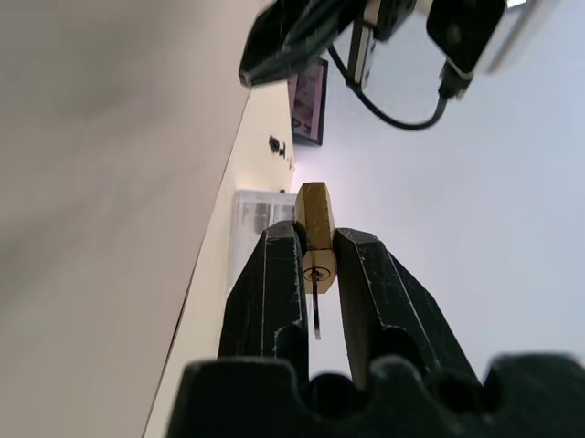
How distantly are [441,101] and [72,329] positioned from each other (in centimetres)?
23.9

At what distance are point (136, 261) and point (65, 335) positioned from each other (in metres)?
0.07

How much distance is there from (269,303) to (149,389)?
263 mm

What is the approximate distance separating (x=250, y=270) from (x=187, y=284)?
0.912 feet

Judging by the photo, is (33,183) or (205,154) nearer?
(33,183)

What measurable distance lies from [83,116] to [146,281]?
4.84 inches

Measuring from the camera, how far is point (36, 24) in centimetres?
15.0

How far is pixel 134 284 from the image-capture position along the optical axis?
0.24 m

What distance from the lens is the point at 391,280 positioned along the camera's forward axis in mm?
70

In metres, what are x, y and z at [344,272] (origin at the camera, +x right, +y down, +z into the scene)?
(0.013, 0.013, 0.088)

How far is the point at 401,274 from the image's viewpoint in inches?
2.87

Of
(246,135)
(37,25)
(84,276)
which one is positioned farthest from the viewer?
(246,135)

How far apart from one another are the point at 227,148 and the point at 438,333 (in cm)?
37.5

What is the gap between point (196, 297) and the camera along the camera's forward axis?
35.6 centimetres

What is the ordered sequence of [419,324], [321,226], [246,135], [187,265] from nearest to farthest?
[419,324]
[321,226]
[187,265]
[246,135]

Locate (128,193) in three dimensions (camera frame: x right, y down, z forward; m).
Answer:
(-0.102, -0.016, 0.226)

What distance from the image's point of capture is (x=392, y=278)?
0.07m

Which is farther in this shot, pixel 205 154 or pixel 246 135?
pixel 246 135

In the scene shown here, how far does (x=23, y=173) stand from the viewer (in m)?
0.15

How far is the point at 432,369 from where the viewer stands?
2.53 inches

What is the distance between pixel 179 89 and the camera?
0.913 ft

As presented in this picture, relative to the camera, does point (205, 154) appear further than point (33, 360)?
Yes

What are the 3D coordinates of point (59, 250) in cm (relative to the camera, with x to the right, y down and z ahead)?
(-11.4, 1.6, 17.6)
